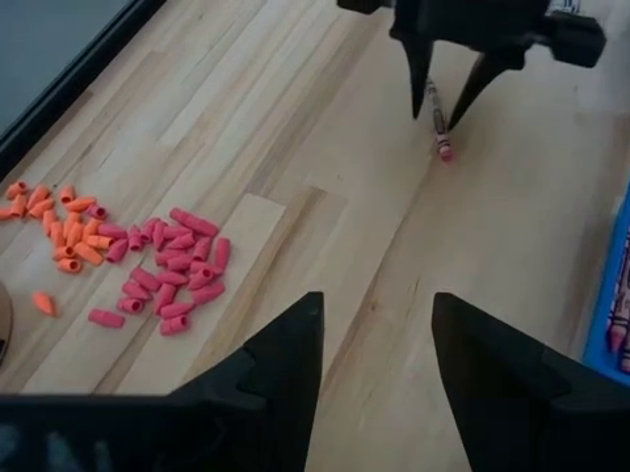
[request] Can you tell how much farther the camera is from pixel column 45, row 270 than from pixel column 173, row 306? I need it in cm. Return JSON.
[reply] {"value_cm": 5.4}
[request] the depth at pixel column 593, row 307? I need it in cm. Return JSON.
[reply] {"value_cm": 27.1}
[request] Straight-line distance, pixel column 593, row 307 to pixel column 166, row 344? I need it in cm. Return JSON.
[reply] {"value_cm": 30.4}
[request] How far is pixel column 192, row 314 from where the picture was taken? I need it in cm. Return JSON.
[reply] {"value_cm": 33.1}
